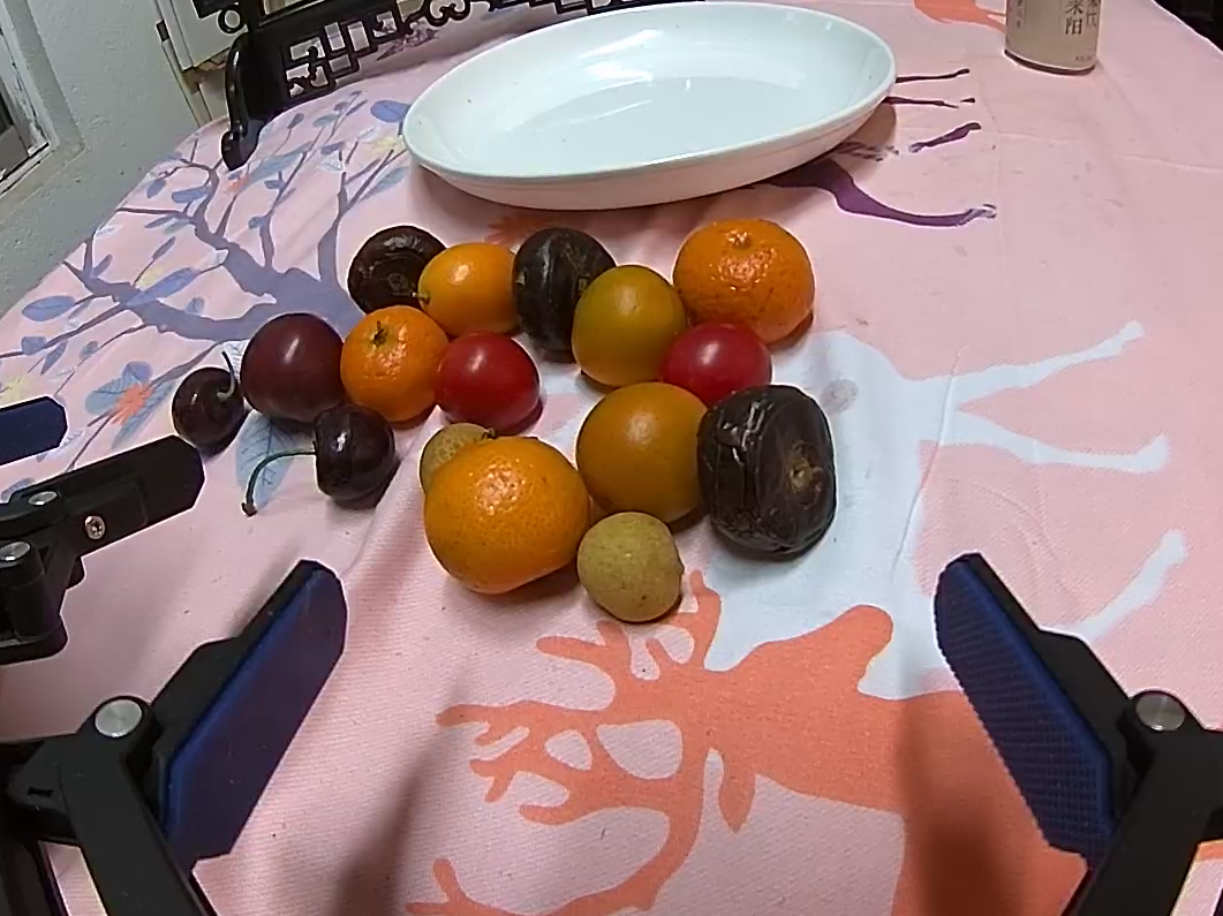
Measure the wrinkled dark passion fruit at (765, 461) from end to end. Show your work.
Actual span ≈ 4.1 cm
Edge pixels: (761, 387), (772, 556)
Span in pixels = sqrt((772 - 761)^2 + (556 - 387)^2) = 169 px
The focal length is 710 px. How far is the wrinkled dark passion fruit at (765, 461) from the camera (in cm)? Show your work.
Distance from the camera = focal length * actual span / span in pixels = 710 * 4.1 / 169 = 17.2 cm
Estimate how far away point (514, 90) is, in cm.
41.3
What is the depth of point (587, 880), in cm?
11.7
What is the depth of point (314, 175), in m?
0.399
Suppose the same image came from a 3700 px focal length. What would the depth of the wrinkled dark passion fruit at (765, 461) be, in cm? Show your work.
Distance from the camera = focal length * actual span / span in pixels = 3700 * 4.1 / 169 = 89.8 cm
